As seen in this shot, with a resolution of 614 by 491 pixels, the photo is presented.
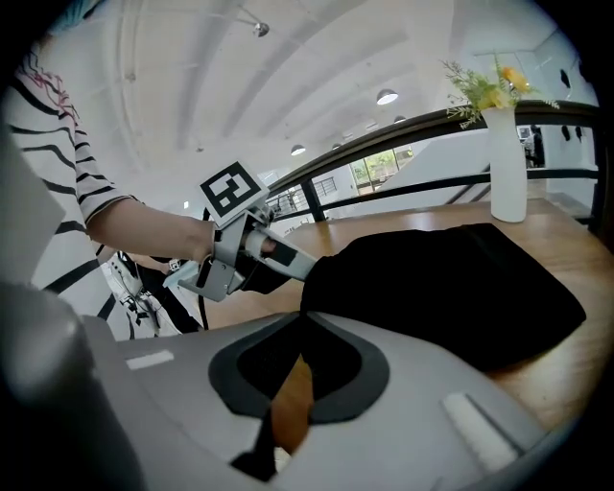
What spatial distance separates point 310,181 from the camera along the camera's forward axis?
75.5 centimetres

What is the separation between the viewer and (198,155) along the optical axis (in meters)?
2.997

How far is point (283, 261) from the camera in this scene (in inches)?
6.39

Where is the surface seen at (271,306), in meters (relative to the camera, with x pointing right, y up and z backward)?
(-0.070, -0.135, -0.283)

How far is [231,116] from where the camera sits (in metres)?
2.635

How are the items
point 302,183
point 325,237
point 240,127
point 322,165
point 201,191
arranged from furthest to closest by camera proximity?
point 240,127
point 302,183
point 322,165
point 325,237
point 201,191

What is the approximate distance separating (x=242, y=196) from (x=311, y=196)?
0.680 meters

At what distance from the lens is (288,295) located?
0.969 ft

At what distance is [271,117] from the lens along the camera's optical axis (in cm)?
326.2

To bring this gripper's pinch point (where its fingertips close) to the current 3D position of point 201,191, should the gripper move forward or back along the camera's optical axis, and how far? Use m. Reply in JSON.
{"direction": "forward", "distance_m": 0.024}

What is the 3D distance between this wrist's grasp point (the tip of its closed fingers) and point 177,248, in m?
0.150

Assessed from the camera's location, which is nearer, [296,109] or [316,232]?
[316,232]

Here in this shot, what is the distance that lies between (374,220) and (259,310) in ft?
1.452

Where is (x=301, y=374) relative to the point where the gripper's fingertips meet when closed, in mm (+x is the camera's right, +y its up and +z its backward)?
(3, -105, -30)

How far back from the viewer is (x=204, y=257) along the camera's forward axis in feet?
0.484

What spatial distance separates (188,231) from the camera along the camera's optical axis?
14.2cm

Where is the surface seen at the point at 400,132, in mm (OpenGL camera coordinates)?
(318, 362, -364)

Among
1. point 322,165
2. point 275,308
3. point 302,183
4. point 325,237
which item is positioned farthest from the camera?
point 302,183

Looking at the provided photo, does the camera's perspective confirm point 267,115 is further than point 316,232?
Yes

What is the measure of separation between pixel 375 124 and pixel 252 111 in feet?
12.682

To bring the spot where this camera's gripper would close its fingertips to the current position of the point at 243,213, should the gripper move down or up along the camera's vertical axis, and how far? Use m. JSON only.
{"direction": "up", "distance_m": 0.081}

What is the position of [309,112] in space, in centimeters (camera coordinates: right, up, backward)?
(13.3, 380.0, -345.1)

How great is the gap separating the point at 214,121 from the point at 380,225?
4152 mm

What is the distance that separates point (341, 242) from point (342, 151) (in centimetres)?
38.7

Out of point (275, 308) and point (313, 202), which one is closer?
point (275, 308)

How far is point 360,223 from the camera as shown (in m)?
0.488

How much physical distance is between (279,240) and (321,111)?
16.848 ft
